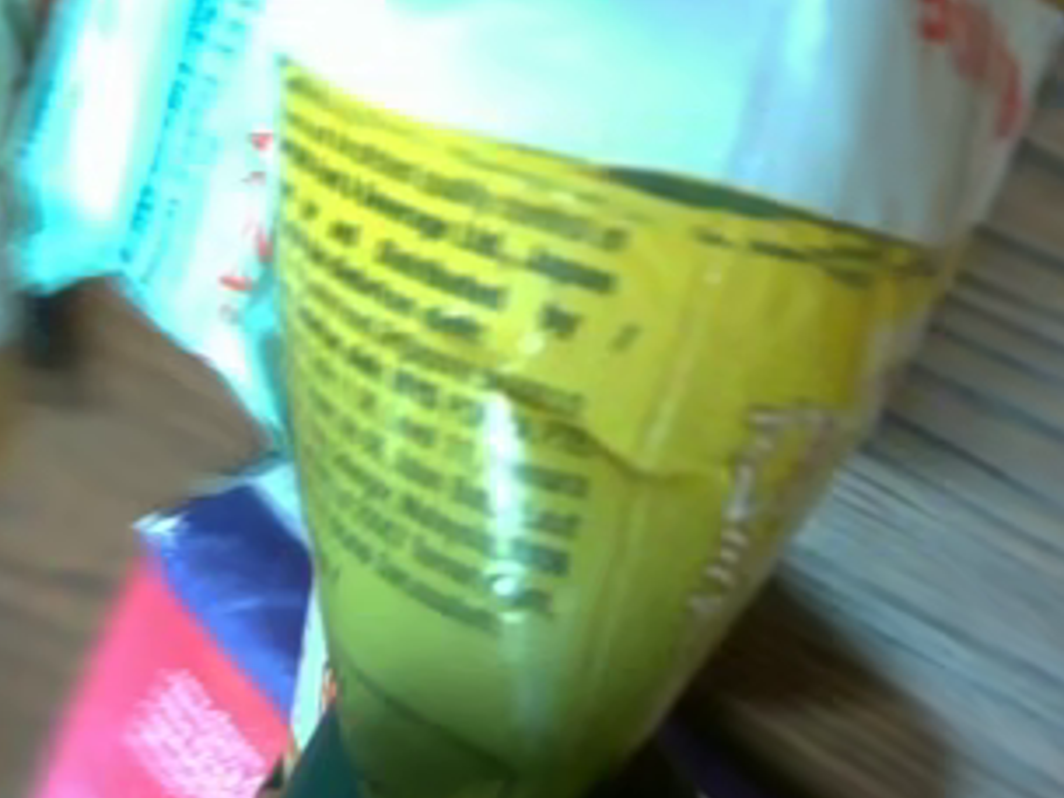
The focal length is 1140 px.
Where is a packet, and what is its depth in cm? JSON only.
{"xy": [673, 5], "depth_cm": 5.8}
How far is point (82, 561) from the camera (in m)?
0.264
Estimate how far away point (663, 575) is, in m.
0.064
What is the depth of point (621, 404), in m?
0.061
